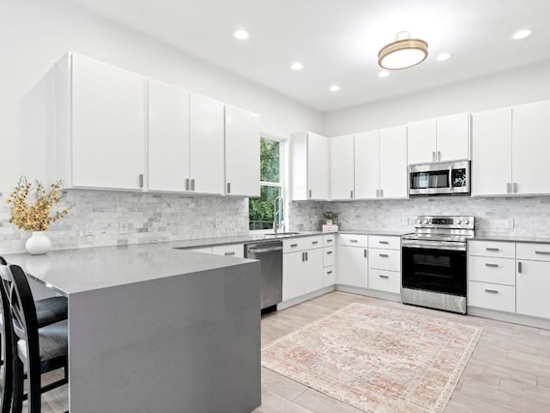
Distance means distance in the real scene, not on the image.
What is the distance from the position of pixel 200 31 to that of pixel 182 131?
39.8 inches

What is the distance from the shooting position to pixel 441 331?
10.7ft

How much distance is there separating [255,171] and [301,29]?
1.63 m

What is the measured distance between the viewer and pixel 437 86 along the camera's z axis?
4636 mm

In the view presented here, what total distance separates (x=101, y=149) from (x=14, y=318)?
4.96 feet

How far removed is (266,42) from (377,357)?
3.23 m

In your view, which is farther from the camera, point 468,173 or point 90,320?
point 468,173

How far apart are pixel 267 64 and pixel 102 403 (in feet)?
12.2

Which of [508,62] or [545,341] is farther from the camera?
[508,62]

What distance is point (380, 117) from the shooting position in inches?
206

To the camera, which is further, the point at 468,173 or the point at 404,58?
the point at 468,173

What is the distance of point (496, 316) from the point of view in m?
3.66

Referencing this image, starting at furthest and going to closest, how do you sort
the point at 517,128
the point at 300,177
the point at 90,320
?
the point at 300,177 > the point at 517,128 > the point at 90,320

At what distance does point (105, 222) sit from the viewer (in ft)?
9.98

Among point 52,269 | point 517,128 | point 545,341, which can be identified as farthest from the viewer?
point 517,128

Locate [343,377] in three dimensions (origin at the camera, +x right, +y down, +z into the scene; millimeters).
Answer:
(508, 1262, 2403)

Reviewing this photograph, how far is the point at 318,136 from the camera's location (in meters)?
5.17

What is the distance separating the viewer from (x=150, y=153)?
118 inches

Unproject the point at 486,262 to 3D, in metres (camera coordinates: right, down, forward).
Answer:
(2.42, 0.64, 3.69)

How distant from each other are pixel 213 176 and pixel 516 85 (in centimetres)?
392

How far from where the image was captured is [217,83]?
407cm

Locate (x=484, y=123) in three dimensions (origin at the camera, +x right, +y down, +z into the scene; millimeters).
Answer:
(2563, -1015, 3939)

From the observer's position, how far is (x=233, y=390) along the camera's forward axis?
1.84 meters
